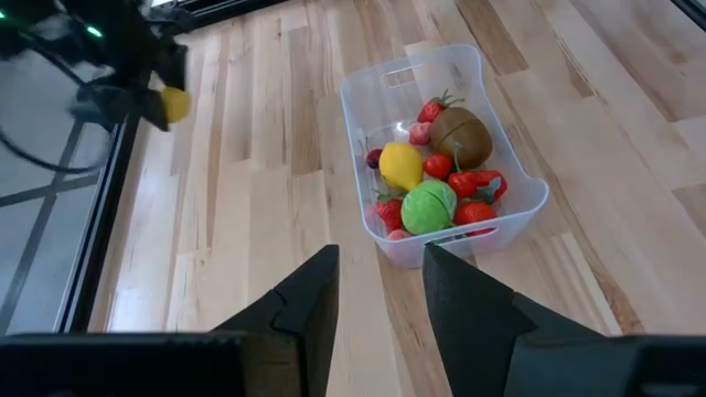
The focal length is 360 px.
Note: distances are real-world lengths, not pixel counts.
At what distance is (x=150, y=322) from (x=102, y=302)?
0.072 meters

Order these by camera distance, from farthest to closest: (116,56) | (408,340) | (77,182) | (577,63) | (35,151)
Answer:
(35,151) → (77,182) → (577,63) → (116,56) → (408,340)

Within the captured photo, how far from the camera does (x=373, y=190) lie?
369 millimetres

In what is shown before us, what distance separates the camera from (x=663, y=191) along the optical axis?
1.029 feet

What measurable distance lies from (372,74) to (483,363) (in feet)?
1.093

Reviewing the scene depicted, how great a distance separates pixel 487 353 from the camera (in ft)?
0.224

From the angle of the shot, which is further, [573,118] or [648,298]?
[573,118]

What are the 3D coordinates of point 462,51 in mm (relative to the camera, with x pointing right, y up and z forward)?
(104, 147, 345)

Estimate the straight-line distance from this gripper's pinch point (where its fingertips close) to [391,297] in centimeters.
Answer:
22.2

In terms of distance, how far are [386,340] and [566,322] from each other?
0.259 m

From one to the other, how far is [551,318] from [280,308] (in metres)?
0.049

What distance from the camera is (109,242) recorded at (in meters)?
0.422

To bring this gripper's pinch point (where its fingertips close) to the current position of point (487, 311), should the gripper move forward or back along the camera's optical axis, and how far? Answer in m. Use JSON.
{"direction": "back", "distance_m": 0.042}

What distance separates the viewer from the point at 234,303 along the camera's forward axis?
13.81 inches

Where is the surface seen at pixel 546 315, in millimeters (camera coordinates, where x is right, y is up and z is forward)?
(35, -21, 65)

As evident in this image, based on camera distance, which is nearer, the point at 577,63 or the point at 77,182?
the point at 577,63

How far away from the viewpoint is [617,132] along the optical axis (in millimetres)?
350

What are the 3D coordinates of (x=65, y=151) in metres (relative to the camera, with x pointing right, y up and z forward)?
(-1.547, 0.270, 1.883)

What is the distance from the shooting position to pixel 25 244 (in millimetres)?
1605

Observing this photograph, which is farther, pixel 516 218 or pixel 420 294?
pixel 420 294

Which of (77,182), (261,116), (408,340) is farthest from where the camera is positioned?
(77,182)

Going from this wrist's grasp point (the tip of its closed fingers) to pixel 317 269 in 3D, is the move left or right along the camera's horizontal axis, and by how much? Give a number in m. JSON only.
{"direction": "left", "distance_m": 0.019}

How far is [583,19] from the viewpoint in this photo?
435 mm

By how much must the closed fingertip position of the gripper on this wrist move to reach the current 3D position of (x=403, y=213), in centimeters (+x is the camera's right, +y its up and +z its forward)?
(3.2, 0.9, 20.9)

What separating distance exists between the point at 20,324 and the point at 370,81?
1777 millimetres

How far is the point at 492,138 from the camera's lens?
0.366 meters

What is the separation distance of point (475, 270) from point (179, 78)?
391mm
